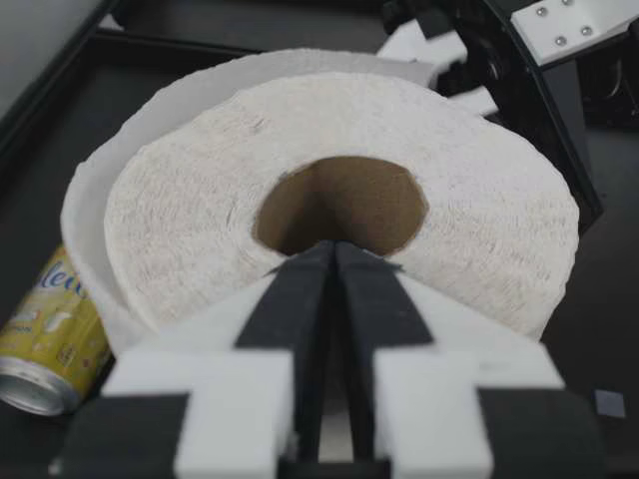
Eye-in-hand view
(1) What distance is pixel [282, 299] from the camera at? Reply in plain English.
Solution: The camera sees pixel [282, 299] at a depth of 3.3 inches.
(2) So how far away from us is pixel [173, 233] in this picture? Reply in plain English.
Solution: Measured from the camera, pixel [173, 233] is 4.8 inches away.
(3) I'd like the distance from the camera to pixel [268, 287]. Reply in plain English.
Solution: The distance from the camera to pixel [268, 287] comes out to 3.5 inches.
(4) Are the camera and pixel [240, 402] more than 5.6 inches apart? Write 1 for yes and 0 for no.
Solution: 0
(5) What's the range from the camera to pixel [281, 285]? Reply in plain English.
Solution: As far as I can tell, pixel [281, 285] is 3.5 inches from the camera.
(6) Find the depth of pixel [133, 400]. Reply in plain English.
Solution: Pixel [133, 400] sits 2.4 inches from the camera.
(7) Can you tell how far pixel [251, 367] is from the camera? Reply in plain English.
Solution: Pixel [251, 367] lies at roughly 2.6 inches from the camera.
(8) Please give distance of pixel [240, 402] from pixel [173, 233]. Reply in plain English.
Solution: The estimated distance from pixel [173, 233] to pixel [240, 402] is 2.6 inches.
